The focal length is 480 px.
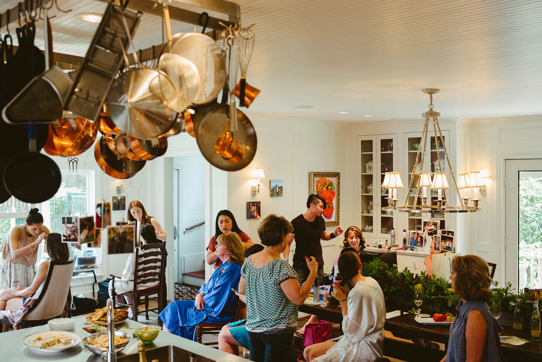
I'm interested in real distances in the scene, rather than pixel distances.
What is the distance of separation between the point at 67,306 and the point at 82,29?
3454mm

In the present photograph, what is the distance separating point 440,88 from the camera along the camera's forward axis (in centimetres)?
448

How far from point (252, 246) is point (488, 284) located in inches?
95.8

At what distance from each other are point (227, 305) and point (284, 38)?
7.93ft

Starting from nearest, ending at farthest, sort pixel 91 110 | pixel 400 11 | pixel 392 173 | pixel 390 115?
pixel 91 110 < pixel 400 11 < pixel 392 173 < pixel 390 115

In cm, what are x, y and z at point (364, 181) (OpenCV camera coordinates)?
(154, 1, 777)

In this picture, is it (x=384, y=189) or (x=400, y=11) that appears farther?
(x=384, y=189)

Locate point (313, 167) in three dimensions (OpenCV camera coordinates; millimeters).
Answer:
(651, -207, 7273)

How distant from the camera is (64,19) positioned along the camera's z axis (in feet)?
8.16

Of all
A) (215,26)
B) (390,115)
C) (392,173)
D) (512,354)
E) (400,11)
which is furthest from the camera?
(390,115)

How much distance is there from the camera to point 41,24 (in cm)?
262

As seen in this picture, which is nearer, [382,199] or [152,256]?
[152,256]

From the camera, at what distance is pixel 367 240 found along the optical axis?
7.67 meters

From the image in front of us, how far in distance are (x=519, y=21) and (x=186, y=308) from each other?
11.3 ft

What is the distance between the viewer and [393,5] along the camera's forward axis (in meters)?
2.25

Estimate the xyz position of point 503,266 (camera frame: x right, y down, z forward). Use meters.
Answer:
(3.30, 1.21, 6.72)

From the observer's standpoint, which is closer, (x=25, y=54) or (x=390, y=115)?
(x=25, y=54)

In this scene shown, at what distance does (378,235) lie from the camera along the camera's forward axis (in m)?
7.52

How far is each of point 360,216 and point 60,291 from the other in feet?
15.7

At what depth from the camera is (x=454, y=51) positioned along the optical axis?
122 inches

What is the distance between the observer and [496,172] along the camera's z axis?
6.76 metres

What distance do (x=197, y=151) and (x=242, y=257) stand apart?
8.41 feet

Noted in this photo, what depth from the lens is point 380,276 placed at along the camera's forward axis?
412 centimetres
